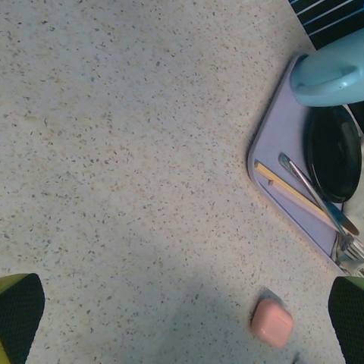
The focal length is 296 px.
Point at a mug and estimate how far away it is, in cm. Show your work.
Position in the image: (344, 64)
Opposite edges: (333, 42), (359, 102)
Apparent size = √((359 - 333)² + (102 - 42)²) = 65 px
Real size ≈ 7.8 cm
Distance = focal length · real size / apparent size = 296 · 7.8 / 65 = 35.5 cm
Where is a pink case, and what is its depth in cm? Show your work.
Position in the image: (272, 322)
Opposite edges: (261, 339), (282, 307)
Apparent size = √((282 - 261)² + (339 - 307)²) = 38 px
Real size ≈ 4.4 cm
Distance = focal length · real size / apparent size = 296 · 4.4 / 38 = 34.3 cm
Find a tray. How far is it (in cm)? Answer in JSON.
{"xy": [272, 151], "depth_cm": 37.1}
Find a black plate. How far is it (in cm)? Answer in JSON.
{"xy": [333, 151], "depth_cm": 44.0}
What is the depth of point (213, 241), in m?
0.314
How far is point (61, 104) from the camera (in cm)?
22.9
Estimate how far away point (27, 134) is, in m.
0.214
